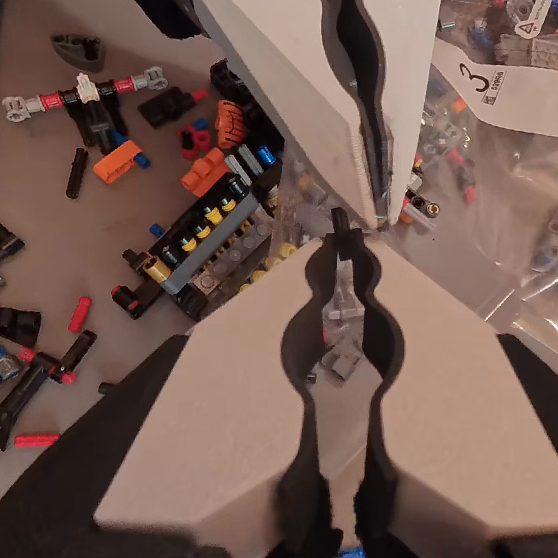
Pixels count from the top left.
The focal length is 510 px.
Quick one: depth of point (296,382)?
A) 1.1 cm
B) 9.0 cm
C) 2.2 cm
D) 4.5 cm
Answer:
B
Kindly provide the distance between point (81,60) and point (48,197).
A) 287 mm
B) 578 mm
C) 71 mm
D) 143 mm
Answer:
C
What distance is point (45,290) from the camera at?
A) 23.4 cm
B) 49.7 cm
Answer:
A
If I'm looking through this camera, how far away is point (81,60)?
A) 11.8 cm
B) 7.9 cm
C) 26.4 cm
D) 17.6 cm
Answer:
C
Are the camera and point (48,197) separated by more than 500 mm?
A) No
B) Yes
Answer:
A
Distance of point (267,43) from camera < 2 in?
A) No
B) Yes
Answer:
A
